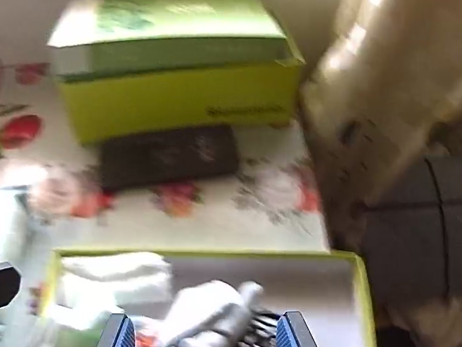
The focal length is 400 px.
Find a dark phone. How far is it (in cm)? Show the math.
Location: (168, 157)
Edge pixels: (97, 168), (237, 147)
Span in pixels = sqrt((237 - 97)**2 + (168 - 147)**2) = 142 px
Actual span ~ 16.4 cm
Depth = focal length * actual span / span in pixels = 400 * 16.4 / 142 = 46.2 cm
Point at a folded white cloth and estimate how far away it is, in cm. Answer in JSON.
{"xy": [117, 280], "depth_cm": 34.7}
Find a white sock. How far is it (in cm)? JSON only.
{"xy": [204, 309], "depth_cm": 30.0}
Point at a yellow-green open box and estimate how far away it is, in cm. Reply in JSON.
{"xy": [366, 299], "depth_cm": 32.1}
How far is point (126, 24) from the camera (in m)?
0.39
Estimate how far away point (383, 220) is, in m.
0.59
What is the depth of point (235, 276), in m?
0.37
